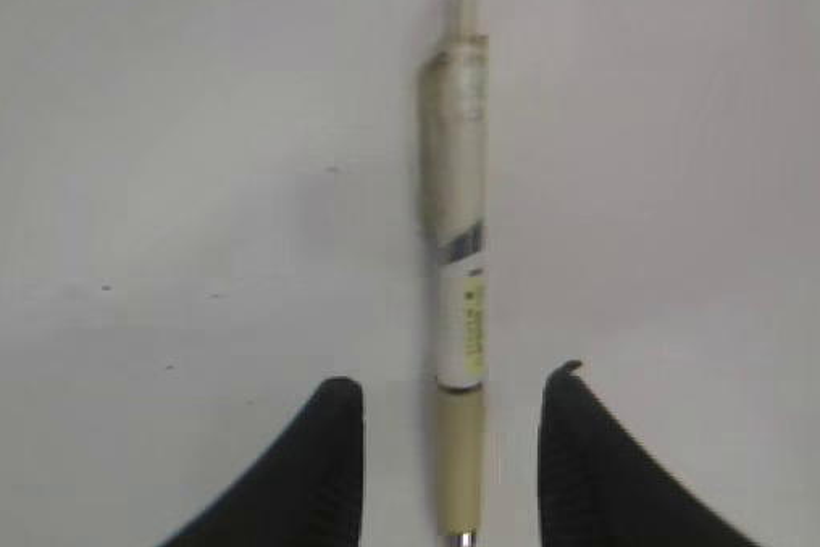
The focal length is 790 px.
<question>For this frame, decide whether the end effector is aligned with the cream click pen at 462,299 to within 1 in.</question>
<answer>Yes.</answer>
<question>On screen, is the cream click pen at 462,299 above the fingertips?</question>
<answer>Yes.</answer>
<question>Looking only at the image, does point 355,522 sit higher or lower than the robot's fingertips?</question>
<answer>Point 355,522 is lower in the image.</answer>
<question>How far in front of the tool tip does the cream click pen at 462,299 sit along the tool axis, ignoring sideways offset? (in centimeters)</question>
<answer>Moving straight along its axis, the tool tip reaches the level of the cream click pen at 462,299 after 6.8 cm.</answer>
